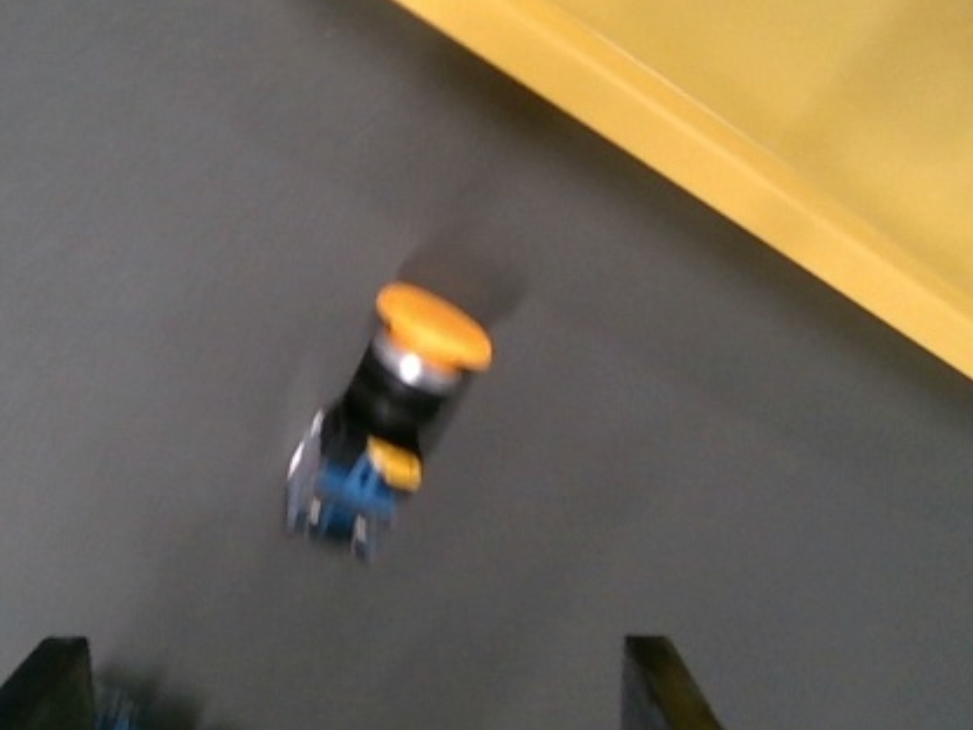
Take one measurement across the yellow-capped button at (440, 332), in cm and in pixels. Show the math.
True span ~ 3.8 cm
Edges: (376, 300), (489, 357)
Span in pixels = sqrt((489 - 376)**2 + (357 - 300)**2) = 127 px
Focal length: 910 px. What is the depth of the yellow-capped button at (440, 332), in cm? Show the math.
Depth = focal length * true span / span in pixels = 910 * 3.8 / 127 = 27.2 cm
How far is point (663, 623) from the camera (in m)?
0.34
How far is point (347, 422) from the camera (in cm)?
27.1
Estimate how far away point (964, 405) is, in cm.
32.5
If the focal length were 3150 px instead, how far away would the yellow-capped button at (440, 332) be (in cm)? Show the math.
Depth = focal length * true span / span in pixels = 3150 * 3.8 / 127 = 94.3 cm
